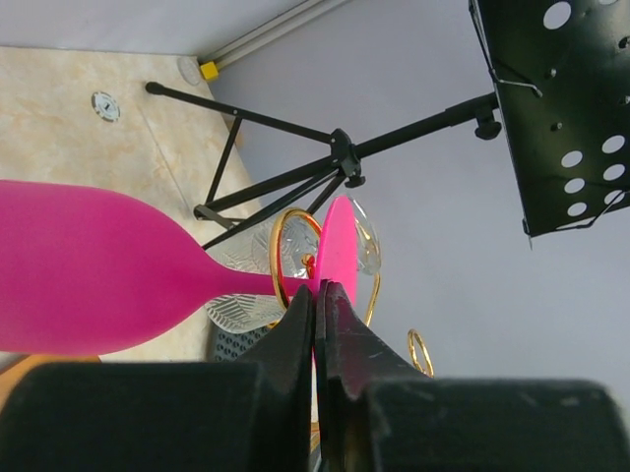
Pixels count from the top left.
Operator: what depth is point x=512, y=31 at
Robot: The camera is 36.8 cm from point x=512, y=31.
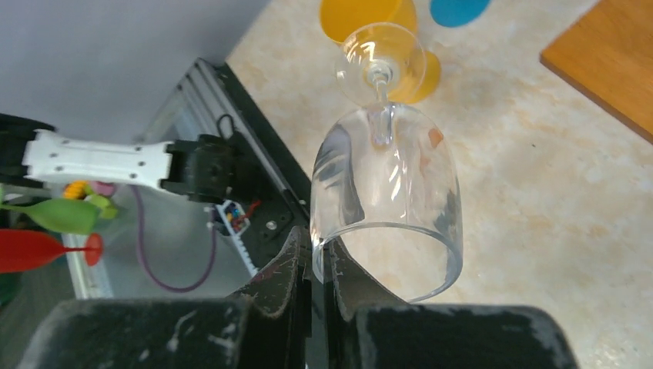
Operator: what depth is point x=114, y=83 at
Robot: The camera is 61.2 cm from point x=114, y=83.
